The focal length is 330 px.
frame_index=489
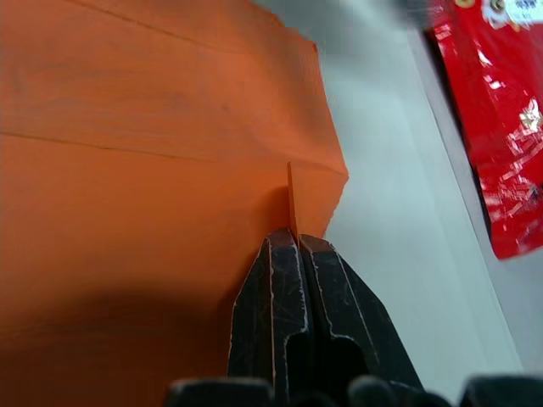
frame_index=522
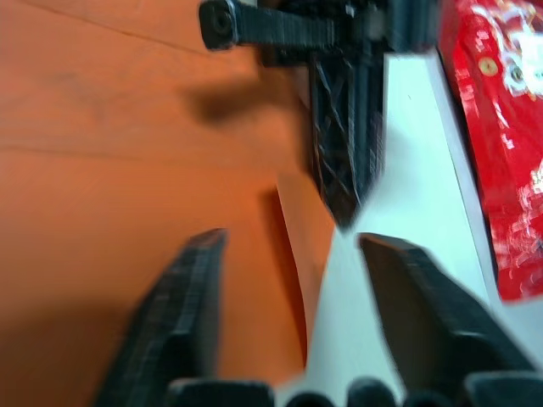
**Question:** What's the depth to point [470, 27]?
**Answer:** 0.285m

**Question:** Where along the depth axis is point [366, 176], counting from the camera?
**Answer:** 0.145m

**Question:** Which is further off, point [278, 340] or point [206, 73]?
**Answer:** point [206, 73]

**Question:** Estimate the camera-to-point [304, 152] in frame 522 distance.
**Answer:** 0.164m

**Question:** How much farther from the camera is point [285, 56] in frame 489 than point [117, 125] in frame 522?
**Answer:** 0.039m

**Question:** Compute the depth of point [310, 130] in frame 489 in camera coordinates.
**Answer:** 0.149m

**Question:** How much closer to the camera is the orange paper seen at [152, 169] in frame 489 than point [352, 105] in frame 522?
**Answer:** 0.039m

